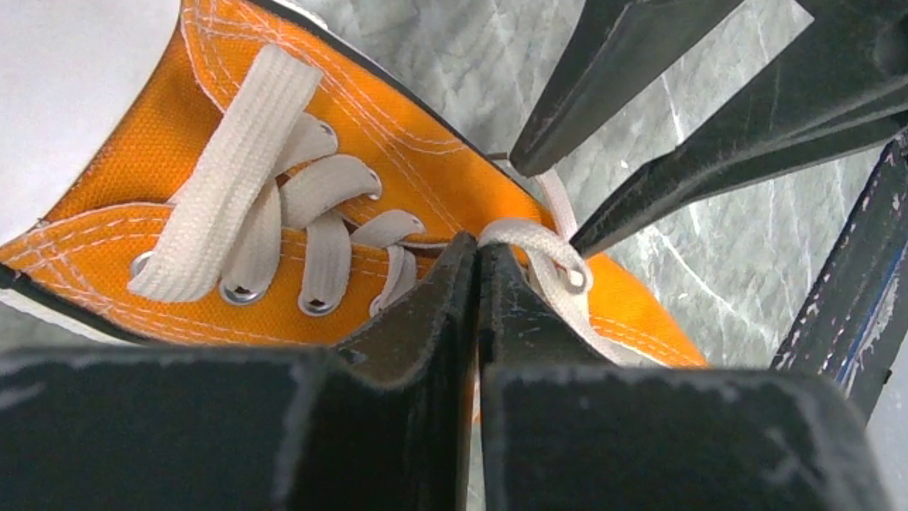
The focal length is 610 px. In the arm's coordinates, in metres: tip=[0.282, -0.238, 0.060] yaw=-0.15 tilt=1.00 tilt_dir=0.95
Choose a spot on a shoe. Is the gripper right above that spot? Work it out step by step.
Shoe: pixel (191, 185)
Going straight down, the gripper lands at: (389, 223)
Offset right in the picture ≈ -0.064 m
Offset up in the picture ≈ 0.017 m
Picture right, in the arm's axes = (cos(yaw), sin(yaw)) = (cos(-0.15), sin(-0.15)) = (0.989, -0.149)
Picture up, in the arm's axes = (-sin(yaw), cos(yaw)) = (0.149, 0.989)
Move = offset right * picture right + offset up * picture up = -0.064 * (0.989, -0.149) + 0.017 * (0.149, 0.989) = (-0.061, 0.026) m
Target = tip + move = (0.282, -0.238) + (-0.061, 0.026) = (0.221, -0.212) m
Length of the move = sqrt((-0.061)^2 + 0.026^2) = 0.066 m
Lined up (within 0.02 m)? 0.066 >= 0.02, so no
